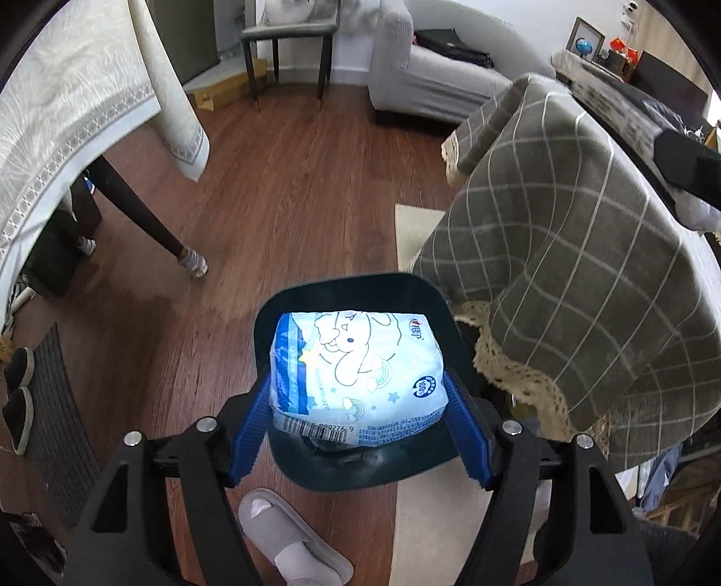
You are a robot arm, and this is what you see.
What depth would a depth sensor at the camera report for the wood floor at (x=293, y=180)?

787 millimeters

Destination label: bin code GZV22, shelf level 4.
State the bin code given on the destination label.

The bin code is GZV22.

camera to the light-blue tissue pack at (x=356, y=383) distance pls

106 millimeters

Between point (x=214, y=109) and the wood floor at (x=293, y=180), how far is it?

865 millimeters

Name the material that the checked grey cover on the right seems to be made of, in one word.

Fabric

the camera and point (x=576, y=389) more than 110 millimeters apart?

Yes

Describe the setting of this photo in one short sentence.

It is a lived-in room with a reddish-brown wood-look floor, a grey sofa and cloth-covered furniture.

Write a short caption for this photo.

Gripper holding a pack over a bin

